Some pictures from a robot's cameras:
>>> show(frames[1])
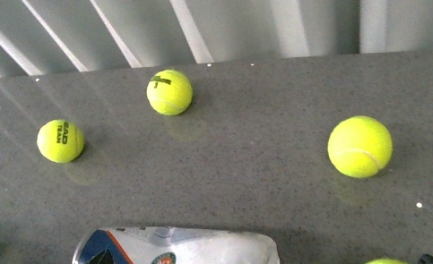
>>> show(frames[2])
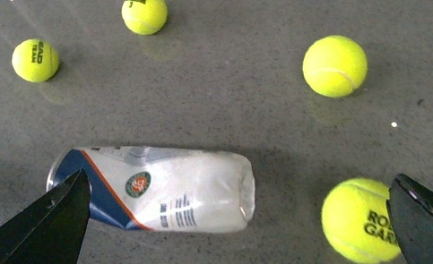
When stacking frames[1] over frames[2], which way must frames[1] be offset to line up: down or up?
up
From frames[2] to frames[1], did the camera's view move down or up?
up
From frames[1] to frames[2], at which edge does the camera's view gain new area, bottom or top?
bottom
